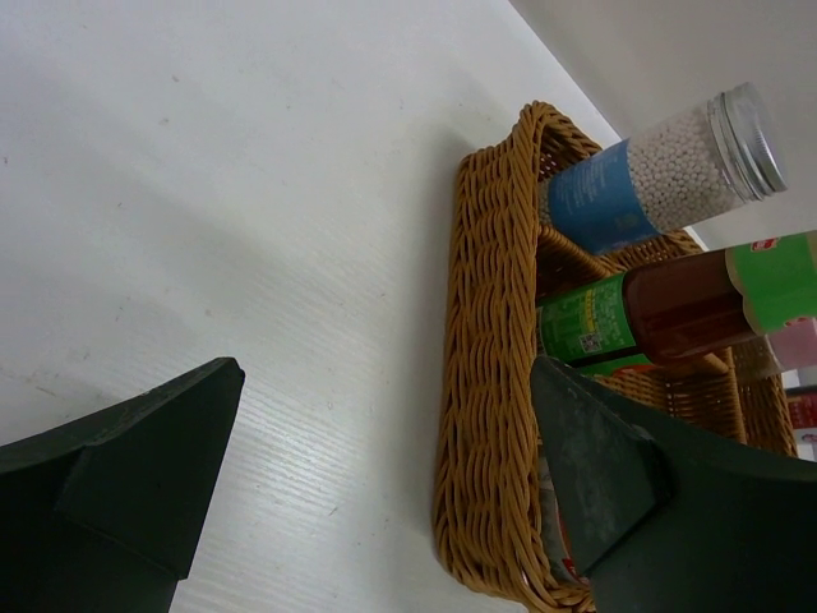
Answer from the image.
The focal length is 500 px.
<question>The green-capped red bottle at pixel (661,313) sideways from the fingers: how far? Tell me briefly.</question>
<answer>Approximately 127 mm to the right.</answer>
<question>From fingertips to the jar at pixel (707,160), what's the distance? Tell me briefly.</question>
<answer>roughly 201 mm</answer>
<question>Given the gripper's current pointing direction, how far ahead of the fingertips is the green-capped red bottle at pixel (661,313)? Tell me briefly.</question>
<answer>65 mm in the pointing direction.</answer>
